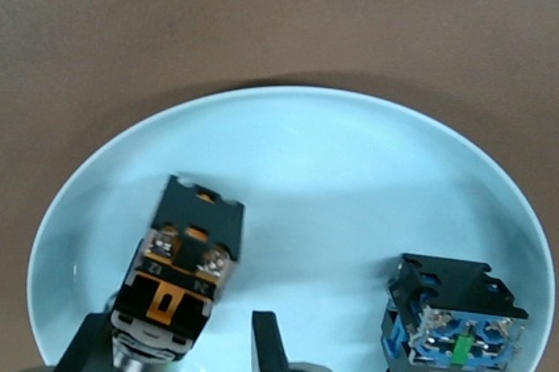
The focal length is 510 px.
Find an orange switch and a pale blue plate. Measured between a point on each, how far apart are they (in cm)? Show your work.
Orange switch: pixel (178, 280), depth: about 15.8 cm
Pale blue plate: pixel (316, 168), depth: about 17.1 cm
Offset across the image: about 5.7 cm
Depth offset = 17.1 - 15.8 = 1.3 cm
Total distance = sqrt(offset across the image^2 + depth offset^2) = sqrt(5.7^2 + 1.3^2) = 5.8 cm
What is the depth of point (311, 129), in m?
0.165
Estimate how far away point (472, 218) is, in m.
0.173
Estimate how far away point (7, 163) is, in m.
0.183
